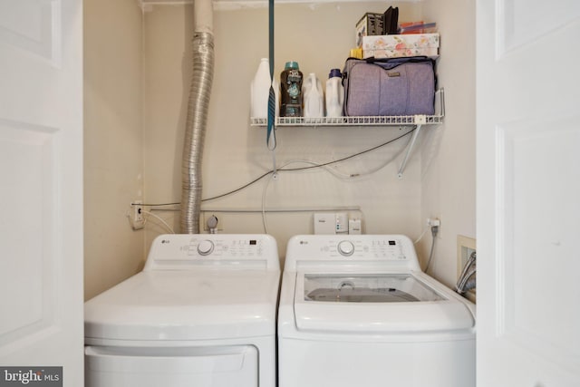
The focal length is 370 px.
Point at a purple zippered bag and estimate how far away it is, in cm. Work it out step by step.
Pixel: (389, 86)
Opposite edges: (344, 88), (435, 83)
Size in the image = √((435 − 344)² + (88 − 83)²) = 91 px
Actual size ≈ 39.6 cm
Depth = focal length × actual size / size in the image = 370 × 39.6 / 91 = 161.0 cm
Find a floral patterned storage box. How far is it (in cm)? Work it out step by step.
Pixel: (401, 45)
Opposite edges: (362, 47), (438, 43)
Size in the image = √((438 − 362)² + (47 − 43)²) = 76 px
Actual size ≈ 33.0 cm
Depth = focal length × actual size / size in the image = 370 × 33.0 / 76 = 160.7 cm
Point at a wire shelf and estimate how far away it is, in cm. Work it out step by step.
Pixel: (362, 118)
Opposite edges: (250, 125), (444, 114)
Size in the image = √((444 − 250)² + (125 − 114)²) = 194 px
Actual size ≈ 86.3 cm
Depth = focal length × actual size / size in the image = 370 × 86.3 / 194 = 164.6 cm
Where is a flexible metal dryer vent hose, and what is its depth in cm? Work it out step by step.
Pixel: (196, 131)
Opposite edges: (187, 233), (205, 32)
Size in the image = √((205 − 187)² + (233 − 32)²) = 202 px
Actual size ≈ 97.0 cm
Depth = focal length × actual size / size in the image = 370 × 97.0 / 202 = 177.7 cm
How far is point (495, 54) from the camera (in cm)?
96.9
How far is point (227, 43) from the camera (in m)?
1.945
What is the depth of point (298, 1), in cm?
193.1
